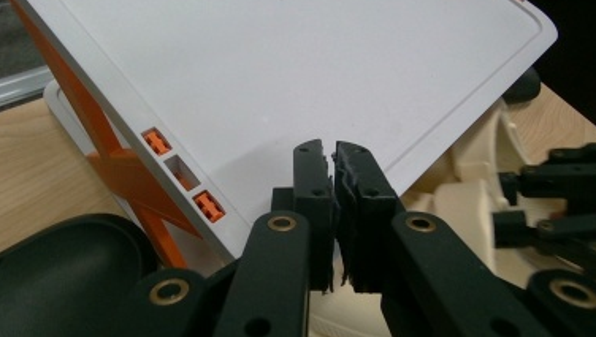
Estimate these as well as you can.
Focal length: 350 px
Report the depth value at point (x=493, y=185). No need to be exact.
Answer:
Roughly 8 inches from the viewpoint.
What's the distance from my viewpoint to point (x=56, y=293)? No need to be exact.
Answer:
8 inches from the camera.
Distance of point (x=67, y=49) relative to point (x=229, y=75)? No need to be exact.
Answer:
approx 2 inches
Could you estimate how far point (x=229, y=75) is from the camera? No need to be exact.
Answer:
Its depth is about 5 inches.
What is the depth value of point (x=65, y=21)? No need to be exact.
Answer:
I'd estimate 5 inches.
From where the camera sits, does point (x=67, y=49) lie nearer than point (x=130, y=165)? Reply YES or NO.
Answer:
YES.
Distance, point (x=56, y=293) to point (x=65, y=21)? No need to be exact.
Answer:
About 6 inches, straight-line.
